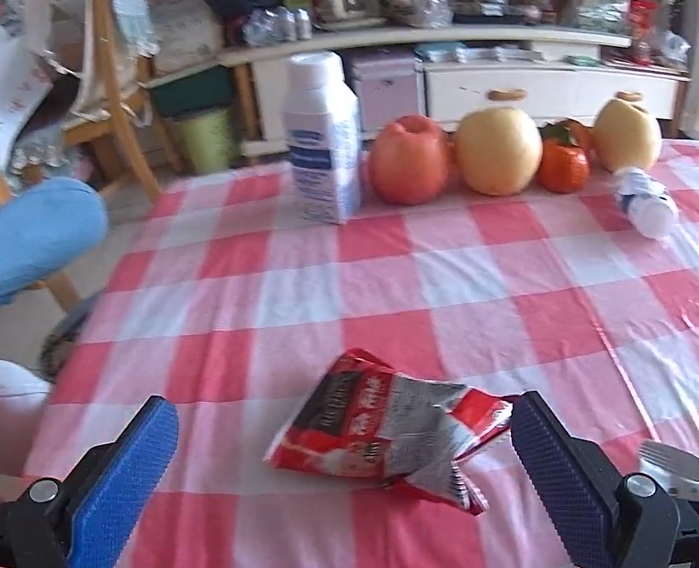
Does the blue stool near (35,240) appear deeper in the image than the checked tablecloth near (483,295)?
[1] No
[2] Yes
[2]

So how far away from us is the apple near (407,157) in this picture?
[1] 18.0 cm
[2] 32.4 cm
[2]

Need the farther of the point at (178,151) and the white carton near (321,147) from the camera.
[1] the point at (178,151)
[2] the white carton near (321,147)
[1]

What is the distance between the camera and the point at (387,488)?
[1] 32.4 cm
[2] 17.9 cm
[2]

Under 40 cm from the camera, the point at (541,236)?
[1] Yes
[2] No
[1]

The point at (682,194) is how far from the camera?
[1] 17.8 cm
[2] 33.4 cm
[2]

